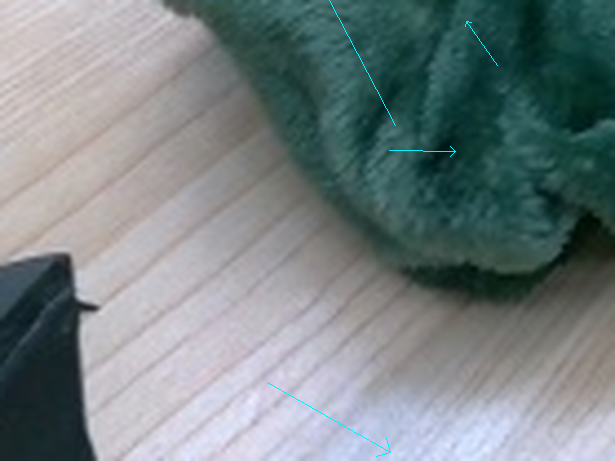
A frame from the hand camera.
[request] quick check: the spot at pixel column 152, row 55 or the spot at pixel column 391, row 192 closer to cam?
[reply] the spot at pixel column 391, row 192
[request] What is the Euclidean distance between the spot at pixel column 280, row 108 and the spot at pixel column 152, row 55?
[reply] 2.2 inches
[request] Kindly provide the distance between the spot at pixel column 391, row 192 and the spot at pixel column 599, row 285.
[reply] 1.8 inches
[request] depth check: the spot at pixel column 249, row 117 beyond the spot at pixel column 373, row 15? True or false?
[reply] true
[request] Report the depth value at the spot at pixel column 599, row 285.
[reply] 6.5 inches
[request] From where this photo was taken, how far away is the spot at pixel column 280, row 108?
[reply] 6.0 inches
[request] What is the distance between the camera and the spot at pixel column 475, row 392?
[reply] 6.2 inches
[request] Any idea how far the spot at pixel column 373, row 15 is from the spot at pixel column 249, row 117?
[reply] 2.1 inches
